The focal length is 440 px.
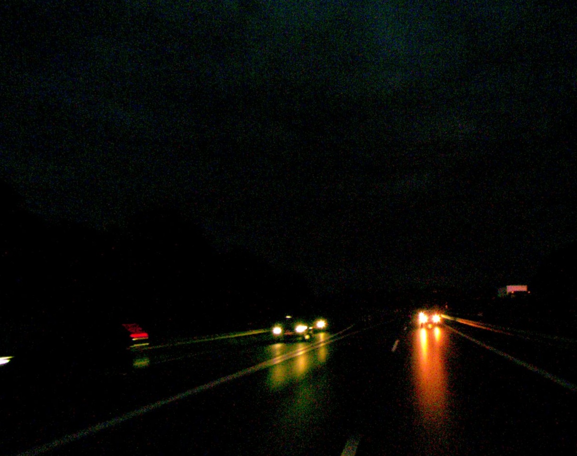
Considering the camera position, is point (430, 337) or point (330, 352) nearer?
point (330, 352)

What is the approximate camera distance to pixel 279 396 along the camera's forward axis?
8.67 metres

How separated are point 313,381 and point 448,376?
331 cm

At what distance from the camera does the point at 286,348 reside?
20.4m

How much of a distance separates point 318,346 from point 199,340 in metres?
5.95

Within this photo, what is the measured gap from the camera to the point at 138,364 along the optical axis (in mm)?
10984

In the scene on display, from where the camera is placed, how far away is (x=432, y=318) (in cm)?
4159

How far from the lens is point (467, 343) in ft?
58.6

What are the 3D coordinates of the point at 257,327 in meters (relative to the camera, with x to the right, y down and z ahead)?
(-2.76, 8.44, 38.17)

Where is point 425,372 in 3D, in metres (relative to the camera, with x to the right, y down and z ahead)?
(3.46, 3.68, 10.58)

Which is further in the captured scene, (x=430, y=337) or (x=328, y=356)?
(x=430, y=337)

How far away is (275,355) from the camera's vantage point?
57.0 feet

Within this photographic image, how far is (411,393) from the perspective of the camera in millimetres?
7911

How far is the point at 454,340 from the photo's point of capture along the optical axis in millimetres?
20088

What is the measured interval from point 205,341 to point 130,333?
12397 mm

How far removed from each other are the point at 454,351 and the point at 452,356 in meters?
1.36

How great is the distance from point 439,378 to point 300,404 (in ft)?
12.5

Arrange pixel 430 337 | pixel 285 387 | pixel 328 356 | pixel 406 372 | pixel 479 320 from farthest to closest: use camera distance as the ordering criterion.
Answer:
pixel 479 320, pixel 430 337, pixel 328 356, pixel 406 372, pixel 285 387

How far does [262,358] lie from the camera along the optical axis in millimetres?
16379

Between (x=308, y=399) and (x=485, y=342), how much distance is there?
42.2ft

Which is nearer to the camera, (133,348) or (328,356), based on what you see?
(133,348)

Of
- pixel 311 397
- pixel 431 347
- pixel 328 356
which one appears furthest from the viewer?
pixel 431 347

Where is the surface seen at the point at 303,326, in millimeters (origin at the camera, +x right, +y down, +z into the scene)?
(765, 5831, 26373)
